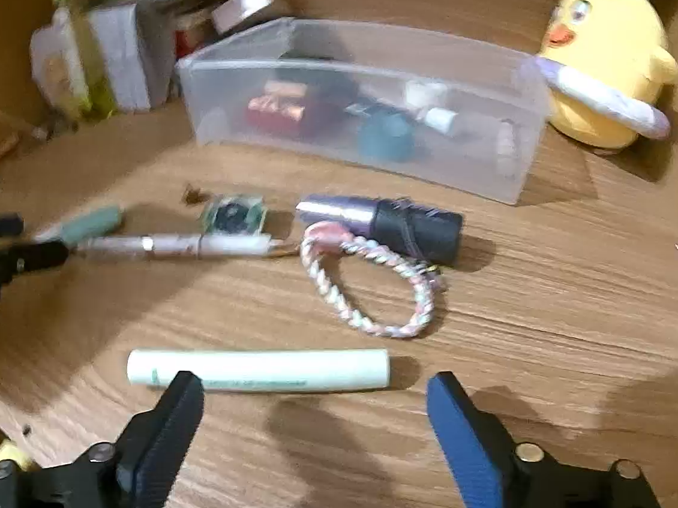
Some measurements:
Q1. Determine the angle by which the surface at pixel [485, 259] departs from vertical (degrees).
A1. 90

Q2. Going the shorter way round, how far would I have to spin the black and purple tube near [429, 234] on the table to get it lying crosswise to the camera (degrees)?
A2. 23

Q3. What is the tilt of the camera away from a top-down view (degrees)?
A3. 45

